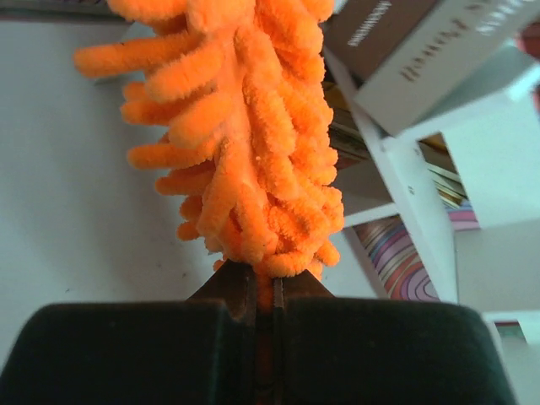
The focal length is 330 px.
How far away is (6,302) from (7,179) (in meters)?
0.099

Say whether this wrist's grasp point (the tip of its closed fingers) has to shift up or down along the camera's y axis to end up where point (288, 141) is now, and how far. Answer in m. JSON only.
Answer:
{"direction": "up", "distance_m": 0.035}

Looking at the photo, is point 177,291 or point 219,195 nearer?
point 219,195

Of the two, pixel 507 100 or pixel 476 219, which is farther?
pixel 476 219

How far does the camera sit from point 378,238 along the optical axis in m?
0.787

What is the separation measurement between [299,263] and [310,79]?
0.057m

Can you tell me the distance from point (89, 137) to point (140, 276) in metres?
0.153

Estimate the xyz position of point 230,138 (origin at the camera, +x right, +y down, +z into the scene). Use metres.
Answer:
(-0.011, -0.018, 0.093)

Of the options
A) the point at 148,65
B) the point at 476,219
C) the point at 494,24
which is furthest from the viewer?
the point at 476,219

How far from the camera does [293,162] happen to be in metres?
0.107

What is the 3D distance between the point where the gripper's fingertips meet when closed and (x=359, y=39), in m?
0.144

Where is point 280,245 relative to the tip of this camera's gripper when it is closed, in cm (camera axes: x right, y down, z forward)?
(0.5, -0.5, -4.9)

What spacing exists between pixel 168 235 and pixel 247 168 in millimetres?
309

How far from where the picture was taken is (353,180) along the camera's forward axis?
38.2 centimetres

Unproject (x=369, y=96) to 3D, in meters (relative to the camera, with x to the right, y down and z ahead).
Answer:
(0.069, -0.073, 0.229)

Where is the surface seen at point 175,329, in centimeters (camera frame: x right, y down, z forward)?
(-0.9, 1.3, 3.3)

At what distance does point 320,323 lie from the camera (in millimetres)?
33

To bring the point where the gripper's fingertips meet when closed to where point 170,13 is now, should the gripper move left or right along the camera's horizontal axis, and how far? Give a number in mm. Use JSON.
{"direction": "left", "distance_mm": 23}

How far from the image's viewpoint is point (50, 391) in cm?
2.9

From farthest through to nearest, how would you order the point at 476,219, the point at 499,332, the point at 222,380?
the point at 499,332 > the point at 476,219 > the point at 222,380

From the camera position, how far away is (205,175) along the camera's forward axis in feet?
0.336

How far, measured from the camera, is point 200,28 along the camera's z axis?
0.083 m

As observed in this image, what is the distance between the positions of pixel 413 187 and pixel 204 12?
0.888 feet

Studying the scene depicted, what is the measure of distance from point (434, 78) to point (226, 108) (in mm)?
176

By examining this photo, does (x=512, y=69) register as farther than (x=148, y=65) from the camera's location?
Yes

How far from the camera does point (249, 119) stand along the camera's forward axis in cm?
9.5

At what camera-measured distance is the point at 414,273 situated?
0.778m
